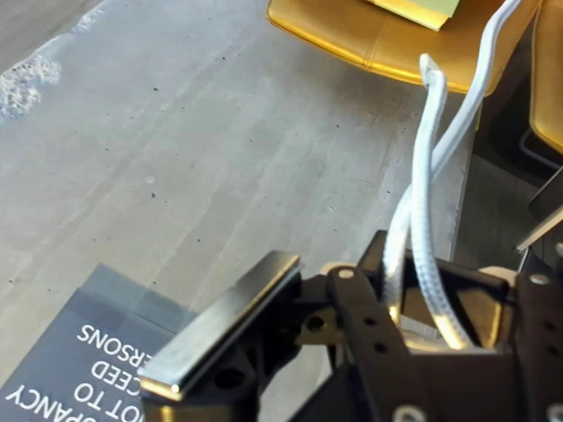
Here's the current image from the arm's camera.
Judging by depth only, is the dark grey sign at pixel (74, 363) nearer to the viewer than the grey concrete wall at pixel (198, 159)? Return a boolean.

true

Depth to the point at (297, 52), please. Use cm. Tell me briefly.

Roughly 82.3 cm.

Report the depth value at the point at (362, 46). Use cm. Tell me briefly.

The point at (362, 46) sits about 62.0 cm away.

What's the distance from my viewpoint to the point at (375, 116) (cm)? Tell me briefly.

The point at (375, 116) sits about 78.1 cm away.

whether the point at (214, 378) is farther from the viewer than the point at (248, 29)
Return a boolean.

false

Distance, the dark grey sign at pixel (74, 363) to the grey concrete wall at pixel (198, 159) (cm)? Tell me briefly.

That's roughly 30.6 cm.

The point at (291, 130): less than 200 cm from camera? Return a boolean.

true

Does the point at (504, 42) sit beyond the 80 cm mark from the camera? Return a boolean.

false

